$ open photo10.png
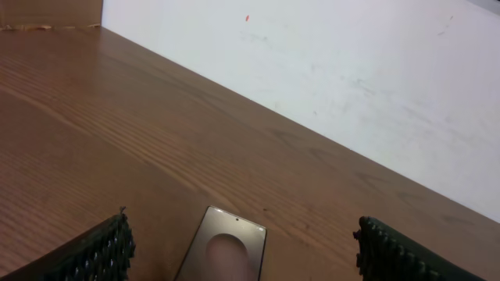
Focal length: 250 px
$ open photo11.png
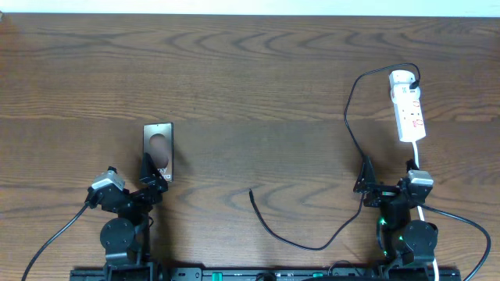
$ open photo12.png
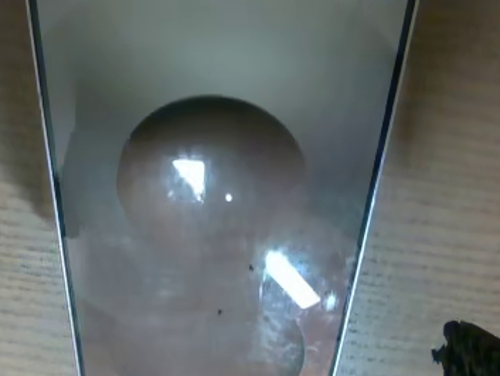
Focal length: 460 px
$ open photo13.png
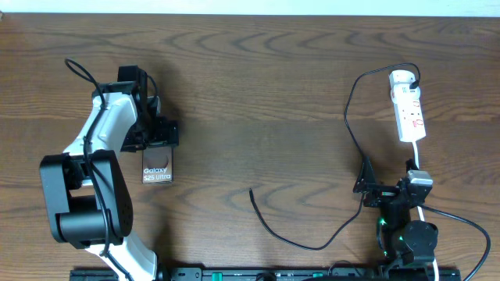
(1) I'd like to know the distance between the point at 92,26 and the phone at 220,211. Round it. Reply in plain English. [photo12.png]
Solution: 2 in or so.
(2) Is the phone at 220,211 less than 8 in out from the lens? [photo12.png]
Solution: yes
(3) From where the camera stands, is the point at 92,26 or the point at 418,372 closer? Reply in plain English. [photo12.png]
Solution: The nearer one is the point at 92,26.
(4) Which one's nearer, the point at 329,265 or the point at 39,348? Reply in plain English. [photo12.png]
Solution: I'd say the point at 329,265.
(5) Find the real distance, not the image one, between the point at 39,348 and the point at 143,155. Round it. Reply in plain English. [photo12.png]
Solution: Around 3 in, point to point.
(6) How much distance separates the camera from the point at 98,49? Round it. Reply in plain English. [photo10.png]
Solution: Estimated at 21 in.
